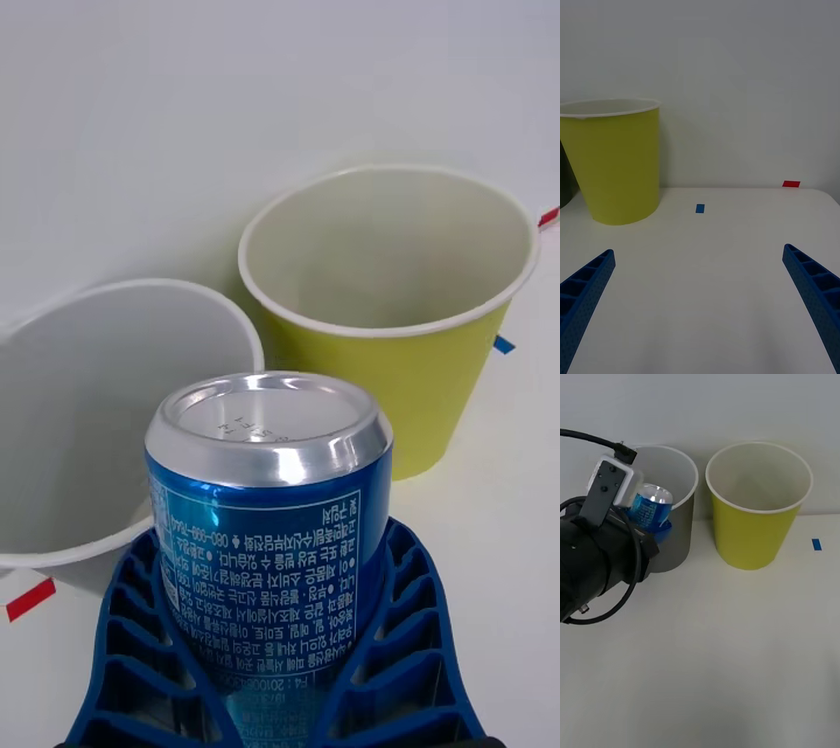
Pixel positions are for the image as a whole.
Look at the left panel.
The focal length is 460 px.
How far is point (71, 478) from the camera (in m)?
0.371
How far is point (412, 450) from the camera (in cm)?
40.8
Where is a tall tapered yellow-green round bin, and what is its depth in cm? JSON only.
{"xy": [403, 333], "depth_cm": 26.8}
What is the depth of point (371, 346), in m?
0.278
